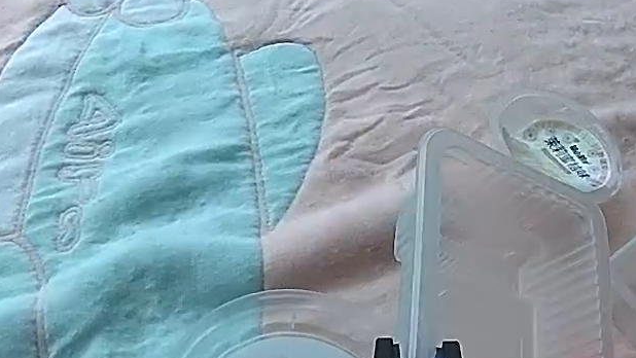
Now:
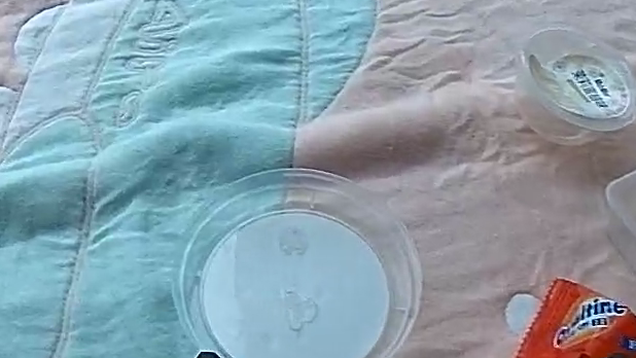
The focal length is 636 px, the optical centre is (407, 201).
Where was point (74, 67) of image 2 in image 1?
[2, 181]
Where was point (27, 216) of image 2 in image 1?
out of view
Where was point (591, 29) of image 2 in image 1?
[552, 86]
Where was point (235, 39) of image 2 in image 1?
[176, 136]
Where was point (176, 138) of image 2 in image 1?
[131, 263]
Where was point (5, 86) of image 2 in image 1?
out of view
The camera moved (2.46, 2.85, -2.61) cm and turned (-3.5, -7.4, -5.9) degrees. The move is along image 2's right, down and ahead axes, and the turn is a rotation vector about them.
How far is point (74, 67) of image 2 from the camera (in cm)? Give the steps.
Same point in image 1: (2, 181)
Lens distortion: too large to triangulate
Depth ≈ 29.5 cm
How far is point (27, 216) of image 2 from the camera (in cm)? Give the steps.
Same point in image 1: out of view, so can't triangulate
Depth ≈ 24.1 cm
